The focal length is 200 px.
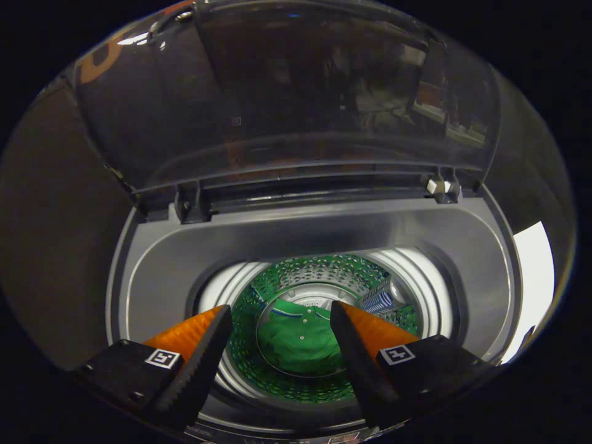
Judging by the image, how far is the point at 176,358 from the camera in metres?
0.06

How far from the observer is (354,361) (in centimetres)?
7.6

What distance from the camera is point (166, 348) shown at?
0.223 ft

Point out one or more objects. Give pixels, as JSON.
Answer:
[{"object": "perforated metal drum", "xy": [312, 271]}, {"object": "top-loading washing machine", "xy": [307, 230]}, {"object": "green polo shirt", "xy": [300, 340]}, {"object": "clear smoky lid", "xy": [287, 93]}]

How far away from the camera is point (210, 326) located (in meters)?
0.10

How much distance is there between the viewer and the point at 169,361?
0.05 metres

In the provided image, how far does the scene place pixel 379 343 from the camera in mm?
82

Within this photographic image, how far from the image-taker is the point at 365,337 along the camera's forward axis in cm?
9.1
